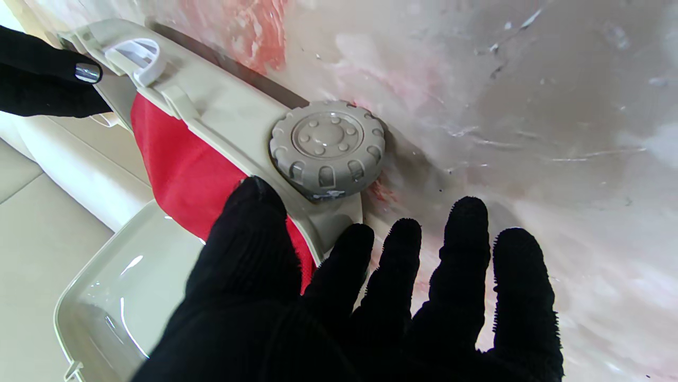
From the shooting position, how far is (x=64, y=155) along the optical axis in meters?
0.463

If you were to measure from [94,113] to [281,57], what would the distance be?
237 millimetres

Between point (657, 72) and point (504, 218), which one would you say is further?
point (504, 218)

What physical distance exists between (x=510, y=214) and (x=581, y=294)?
0.184 feet

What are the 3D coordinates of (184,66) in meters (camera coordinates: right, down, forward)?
(-0.102, -0.083, 0.186)

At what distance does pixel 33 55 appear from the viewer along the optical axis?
0.211 meters

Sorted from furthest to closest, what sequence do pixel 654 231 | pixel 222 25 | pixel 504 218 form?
pixel 222 25 > pixel 504 218 > pixel 654 231

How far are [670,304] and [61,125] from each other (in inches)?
29.80

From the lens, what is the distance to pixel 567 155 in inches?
4.17

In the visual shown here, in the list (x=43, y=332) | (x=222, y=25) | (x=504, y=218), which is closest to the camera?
(x=504, y=218)

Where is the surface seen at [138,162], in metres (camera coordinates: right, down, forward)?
(-0.356, -0.058, 0.500)

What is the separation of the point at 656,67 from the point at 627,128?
1.9 cm

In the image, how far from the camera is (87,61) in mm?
234

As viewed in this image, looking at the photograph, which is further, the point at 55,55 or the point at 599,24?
the point at 55,55

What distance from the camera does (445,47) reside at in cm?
10.8

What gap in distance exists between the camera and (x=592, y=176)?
0.105m

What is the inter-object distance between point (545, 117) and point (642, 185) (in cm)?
3.9

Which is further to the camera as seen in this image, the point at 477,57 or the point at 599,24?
the point at 477,57

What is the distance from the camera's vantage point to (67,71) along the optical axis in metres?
0.229

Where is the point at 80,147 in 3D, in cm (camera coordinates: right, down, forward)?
(-44.1, -8.0, 48.0)

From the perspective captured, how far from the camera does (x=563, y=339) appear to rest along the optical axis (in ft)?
0.576

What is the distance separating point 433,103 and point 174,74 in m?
0.158

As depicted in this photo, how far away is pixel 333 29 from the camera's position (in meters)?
0.135
